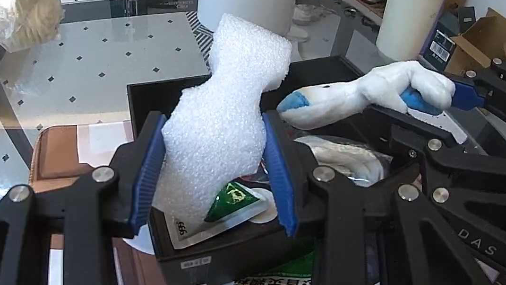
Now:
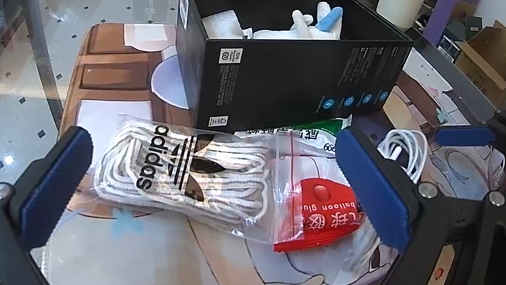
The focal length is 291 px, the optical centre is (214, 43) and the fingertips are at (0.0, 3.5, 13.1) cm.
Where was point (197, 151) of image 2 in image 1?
out of view
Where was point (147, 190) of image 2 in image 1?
out of view
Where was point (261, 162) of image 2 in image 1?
out of view
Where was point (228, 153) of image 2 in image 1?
out of view
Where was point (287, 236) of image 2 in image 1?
out of view
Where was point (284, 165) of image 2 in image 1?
out of view
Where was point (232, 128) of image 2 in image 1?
[215, 283]
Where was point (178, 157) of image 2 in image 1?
out of view
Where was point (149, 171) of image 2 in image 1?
out of view
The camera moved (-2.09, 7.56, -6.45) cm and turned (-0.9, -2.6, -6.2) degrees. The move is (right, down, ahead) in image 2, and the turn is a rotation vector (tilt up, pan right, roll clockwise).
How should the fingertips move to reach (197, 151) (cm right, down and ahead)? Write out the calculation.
Match in image 1: out of view, so can't triangulate
Depth by eye ≈ 15.4 cm
Right of the camera ≈ -1.0 cm
Down from the camera ≈ 6.0 cm
From the fingertips = (right, down, depth) − fingertips = (-1.0, 6.0, 15.4) − (0.0, 3.5, 13.1) = (-1.0, 2.5, 2.3) cm
Is that point where the fingertips would close? no
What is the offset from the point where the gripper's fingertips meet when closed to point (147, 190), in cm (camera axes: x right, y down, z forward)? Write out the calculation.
Match in image 1: out of view, so can't triangulate
Depth by eye ≈ 13.0 cm
Right of the camera ≈ -3.4 cm
Down from the camera ≈ 7.4 cm
From the fingertips = (right, down, depth) − fingertips = (-3.4, 7.4, 13.0) − (0.0, 3.5, 13.1) = (-3.4, 3.9, -0.1) cm
Is that point where the fingertips would close? no
